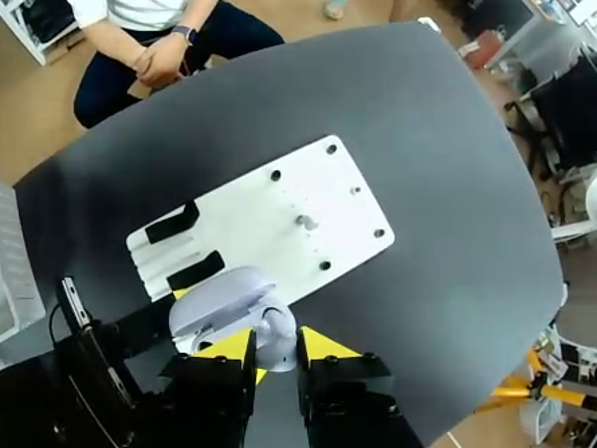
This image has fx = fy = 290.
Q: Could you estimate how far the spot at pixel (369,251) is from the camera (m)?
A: 0.341 meters
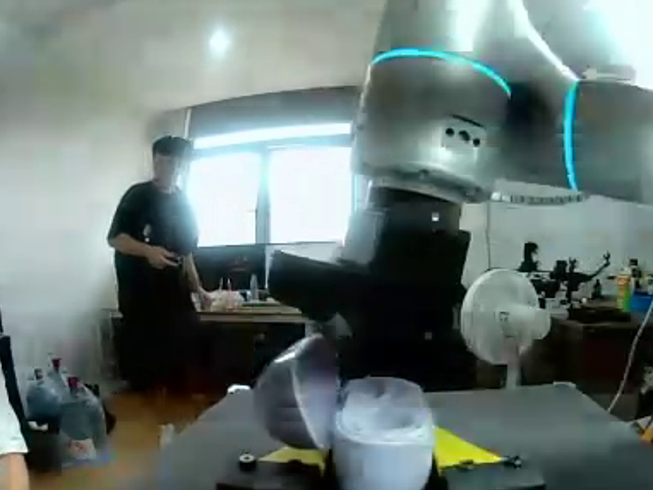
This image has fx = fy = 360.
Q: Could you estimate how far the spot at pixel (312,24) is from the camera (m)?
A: 2.111 meters
